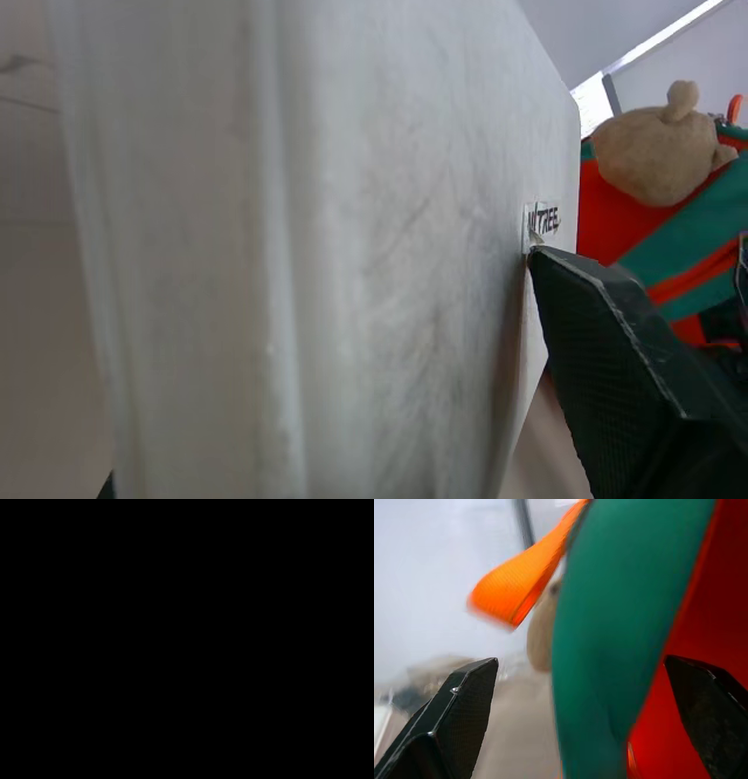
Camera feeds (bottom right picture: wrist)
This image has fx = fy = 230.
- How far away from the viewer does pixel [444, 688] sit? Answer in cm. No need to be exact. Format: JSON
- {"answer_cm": 7}
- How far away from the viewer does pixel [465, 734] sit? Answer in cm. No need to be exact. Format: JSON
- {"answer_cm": 7}
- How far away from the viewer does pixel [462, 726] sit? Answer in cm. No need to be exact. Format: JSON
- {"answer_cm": 7}
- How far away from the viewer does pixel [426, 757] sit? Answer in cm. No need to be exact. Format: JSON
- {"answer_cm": 6}
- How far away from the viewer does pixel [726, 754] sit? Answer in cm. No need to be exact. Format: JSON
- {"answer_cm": 7}
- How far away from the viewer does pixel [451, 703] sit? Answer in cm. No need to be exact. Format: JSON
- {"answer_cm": 6}
